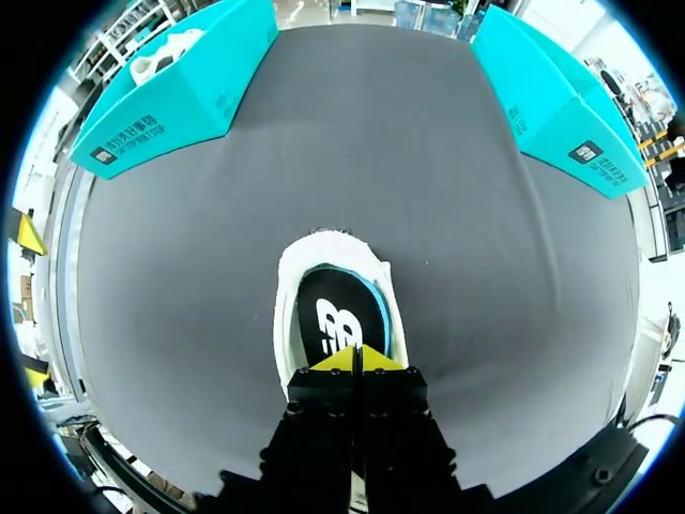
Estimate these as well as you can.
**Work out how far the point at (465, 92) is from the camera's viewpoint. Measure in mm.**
238 millimeters

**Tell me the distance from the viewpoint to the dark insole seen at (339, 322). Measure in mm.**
125 millimeters

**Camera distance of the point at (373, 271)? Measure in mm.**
116 millimeters

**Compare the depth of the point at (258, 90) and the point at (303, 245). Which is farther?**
the point at (258, 90)

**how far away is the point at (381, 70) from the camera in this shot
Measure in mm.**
236 millimeters

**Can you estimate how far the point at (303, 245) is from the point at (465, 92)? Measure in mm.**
332 millimeters

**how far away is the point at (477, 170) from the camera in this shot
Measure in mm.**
225 millimeters

